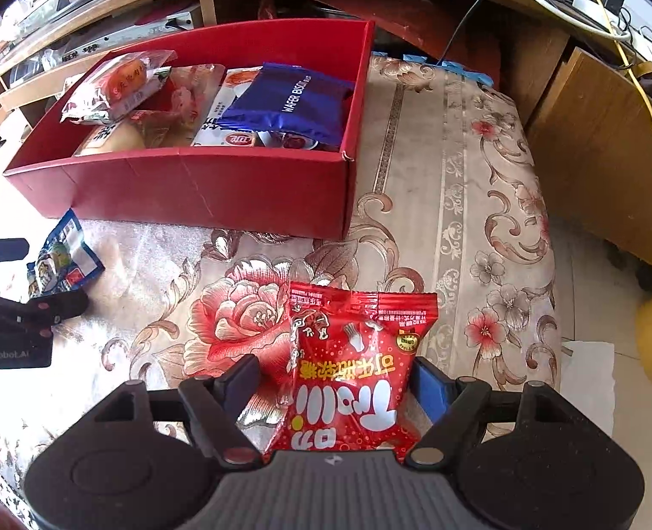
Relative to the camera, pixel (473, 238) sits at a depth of 0.184 meters.
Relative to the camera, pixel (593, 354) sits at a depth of 0.378 meters.
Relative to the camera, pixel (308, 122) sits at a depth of 0.172 meters.
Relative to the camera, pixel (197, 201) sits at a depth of 0.164 meters.
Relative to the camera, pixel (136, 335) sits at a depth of 0.161 meters.
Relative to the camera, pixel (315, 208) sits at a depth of 0.158 meters.
